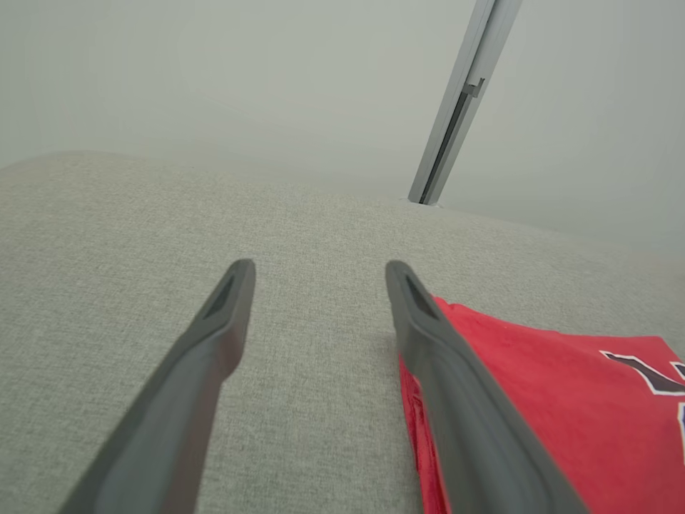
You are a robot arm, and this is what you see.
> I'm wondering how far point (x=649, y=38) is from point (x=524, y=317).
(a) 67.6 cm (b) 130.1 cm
(a)
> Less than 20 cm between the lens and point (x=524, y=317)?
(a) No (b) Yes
(a)
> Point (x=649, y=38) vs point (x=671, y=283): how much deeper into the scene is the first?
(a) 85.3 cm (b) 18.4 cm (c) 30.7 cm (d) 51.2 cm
(b)
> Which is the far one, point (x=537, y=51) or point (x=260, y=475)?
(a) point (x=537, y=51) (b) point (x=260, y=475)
(a)
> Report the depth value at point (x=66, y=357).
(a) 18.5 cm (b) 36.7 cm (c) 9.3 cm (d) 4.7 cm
(a)
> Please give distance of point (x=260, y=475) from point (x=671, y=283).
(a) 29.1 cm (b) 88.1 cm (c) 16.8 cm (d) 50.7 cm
(d)
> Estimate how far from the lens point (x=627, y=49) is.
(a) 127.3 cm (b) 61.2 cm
(b)
